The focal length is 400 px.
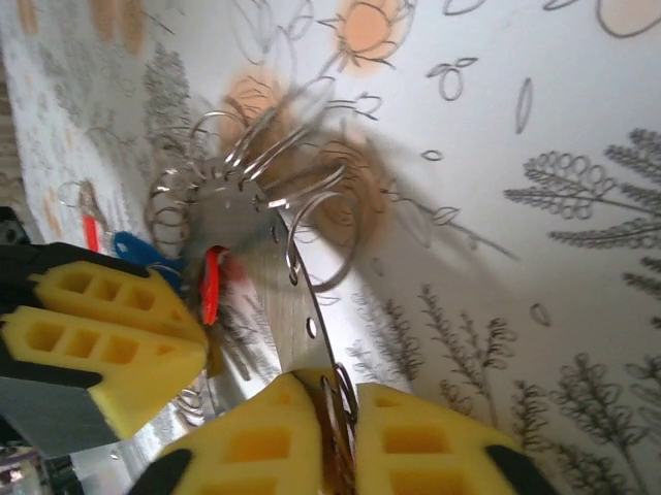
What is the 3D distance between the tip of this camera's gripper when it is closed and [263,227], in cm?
5.1

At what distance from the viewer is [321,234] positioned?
0.110 meters

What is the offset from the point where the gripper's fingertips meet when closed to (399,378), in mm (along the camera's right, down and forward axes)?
(15, -3, 6)

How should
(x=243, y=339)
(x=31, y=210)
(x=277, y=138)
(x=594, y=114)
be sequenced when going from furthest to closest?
(x=31, y=210) → (x=243, y=339) → (x=277, y=138) → (x=594, y=114)

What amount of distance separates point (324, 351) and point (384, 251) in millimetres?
27

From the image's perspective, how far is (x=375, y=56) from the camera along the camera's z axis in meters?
0.086

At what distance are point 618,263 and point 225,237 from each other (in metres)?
0.111

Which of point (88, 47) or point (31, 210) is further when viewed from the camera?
point (31, 210)

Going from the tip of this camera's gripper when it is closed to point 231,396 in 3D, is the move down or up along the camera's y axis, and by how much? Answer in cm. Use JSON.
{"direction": "down", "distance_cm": 2.9}

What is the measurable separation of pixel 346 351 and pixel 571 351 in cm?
5.9

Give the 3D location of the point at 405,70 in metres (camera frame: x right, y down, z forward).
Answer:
(0.015, -0.036, 0.081)

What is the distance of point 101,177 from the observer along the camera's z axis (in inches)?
10.22

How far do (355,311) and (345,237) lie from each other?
0.020 m

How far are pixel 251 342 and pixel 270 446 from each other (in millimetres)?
84

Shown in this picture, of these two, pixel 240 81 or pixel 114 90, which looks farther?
pixel 114 90

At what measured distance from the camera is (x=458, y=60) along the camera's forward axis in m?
0.073

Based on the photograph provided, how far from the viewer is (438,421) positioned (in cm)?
7.0

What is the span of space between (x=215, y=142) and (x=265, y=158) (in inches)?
1.25

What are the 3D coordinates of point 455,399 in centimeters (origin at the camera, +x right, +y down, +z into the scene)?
(2.7, 3.4, 8.8)

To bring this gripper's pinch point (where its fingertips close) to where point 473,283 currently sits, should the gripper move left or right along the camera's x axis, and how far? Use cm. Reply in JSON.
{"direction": "right", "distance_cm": 2.6}

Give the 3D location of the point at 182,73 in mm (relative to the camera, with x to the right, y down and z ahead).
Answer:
(-57, -65, 151)

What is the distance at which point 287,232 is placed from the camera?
108 mm

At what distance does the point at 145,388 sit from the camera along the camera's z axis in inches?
5.51

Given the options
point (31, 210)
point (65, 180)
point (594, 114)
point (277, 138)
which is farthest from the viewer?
point (31, 210)

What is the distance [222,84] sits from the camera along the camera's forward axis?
13.2cm

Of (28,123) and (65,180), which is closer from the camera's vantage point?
(65,180)

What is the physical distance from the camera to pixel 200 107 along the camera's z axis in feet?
0.477
